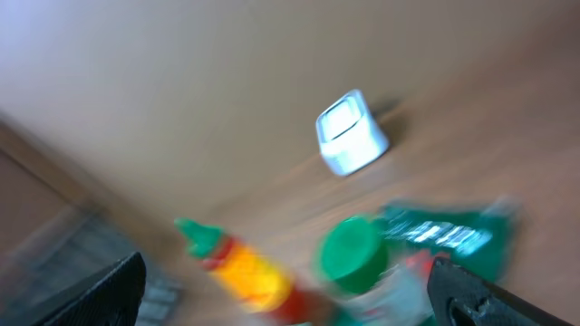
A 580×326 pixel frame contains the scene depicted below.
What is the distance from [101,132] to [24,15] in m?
0.308

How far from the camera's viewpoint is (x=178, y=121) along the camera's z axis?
747 mm

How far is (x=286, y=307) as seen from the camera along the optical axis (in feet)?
1.092

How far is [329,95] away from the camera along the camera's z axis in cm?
61.2

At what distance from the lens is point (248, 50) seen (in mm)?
593

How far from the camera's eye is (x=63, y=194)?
0.948 metres

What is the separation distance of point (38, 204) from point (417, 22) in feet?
3.675

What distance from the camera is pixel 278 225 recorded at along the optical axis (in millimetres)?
579

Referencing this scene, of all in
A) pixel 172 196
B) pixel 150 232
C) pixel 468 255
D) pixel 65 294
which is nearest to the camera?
pixel 65 294

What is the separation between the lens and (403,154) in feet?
1.470

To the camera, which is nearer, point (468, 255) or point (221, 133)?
point (468, 255)

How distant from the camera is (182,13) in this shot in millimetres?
578

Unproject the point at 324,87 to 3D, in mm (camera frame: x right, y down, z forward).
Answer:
(77, -153, 605)

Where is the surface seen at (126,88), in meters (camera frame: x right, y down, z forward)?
(-0.397, -0.182, 0.720)

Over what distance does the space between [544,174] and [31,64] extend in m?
1.037

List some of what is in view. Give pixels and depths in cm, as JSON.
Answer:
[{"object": "bottle", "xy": [242, 271], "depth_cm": 31.5}]

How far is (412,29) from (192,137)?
559mm

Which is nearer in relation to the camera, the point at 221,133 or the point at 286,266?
the point at 286,266
